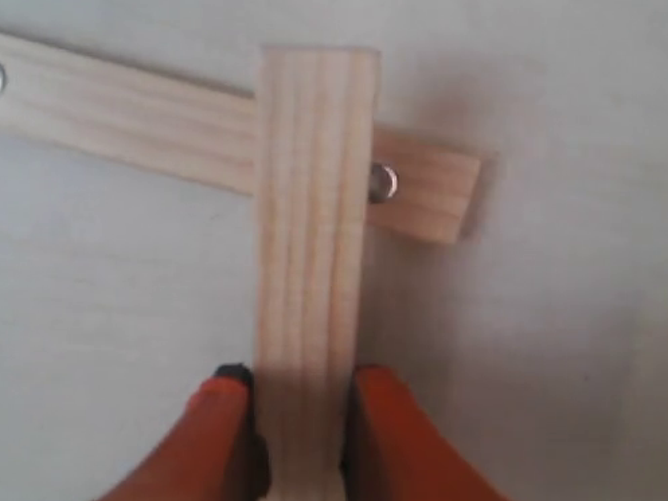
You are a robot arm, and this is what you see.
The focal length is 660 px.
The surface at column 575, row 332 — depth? 13.3 centimeters
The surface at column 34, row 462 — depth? 13.8 centimeters
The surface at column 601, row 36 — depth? 12.1 centimeters
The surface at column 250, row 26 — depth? 12.0 centimeters
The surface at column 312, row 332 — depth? 10.6 centimeters
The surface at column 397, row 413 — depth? 9.7 centimeters
